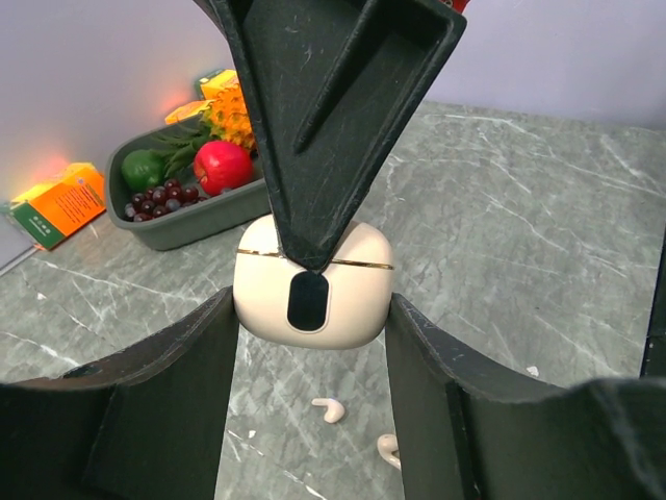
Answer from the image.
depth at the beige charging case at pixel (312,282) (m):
0.128
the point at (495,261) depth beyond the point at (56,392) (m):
0.382
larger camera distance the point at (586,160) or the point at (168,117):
point at (168,117)
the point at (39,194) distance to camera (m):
0.551
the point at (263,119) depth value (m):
0.114
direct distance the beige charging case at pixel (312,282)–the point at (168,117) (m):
0.728
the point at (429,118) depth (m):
0.660
